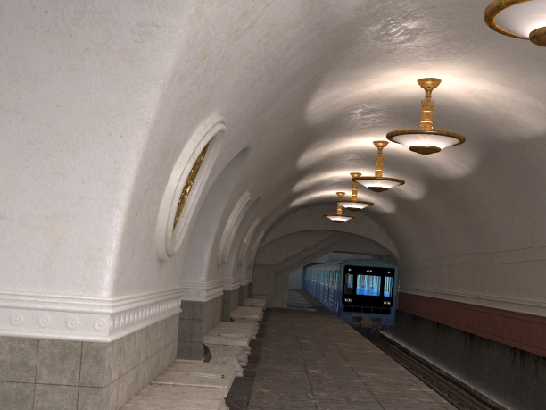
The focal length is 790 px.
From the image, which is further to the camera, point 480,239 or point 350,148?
point 480,239

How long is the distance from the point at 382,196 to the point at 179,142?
17776 millimetres

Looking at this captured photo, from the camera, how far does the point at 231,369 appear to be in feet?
24.1

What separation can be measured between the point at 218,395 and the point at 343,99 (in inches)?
222

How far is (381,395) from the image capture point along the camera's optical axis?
970 centimetres

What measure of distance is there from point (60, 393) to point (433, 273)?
19606 millimetres

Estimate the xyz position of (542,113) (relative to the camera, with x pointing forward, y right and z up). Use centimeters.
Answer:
(991, 341, 115)

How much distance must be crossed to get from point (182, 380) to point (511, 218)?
9492 millimetres

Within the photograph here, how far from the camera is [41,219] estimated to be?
463 cm

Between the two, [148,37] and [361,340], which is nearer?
[148,37]

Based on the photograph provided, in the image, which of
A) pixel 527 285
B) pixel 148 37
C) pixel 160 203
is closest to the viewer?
pixel 148 37

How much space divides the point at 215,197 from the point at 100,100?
5987mm

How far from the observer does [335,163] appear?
688 inches

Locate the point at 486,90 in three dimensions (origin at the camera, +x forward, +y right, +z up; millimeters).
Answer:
(10095, 2740, 1464)

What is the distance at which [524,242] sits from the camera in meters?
14.2

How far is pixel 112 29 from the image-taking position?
4111 millimetres

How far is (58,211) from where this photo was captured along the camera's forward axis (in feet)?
15.2

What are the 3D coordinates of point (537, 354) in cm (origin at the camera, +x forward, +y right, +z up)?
(1362, 464, -261)

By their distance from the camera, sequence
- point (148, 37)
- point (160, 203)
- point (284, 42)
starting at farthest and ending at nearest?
point (284, 42) → point (160, 203) → point (148, 37)

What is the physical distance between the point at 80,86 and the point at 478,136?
903 cm

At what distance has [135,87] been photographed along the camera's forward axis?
4.36 meters

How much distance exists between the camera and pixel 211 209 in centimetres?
1049

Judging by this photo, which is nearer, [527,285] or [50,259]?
[50,259]
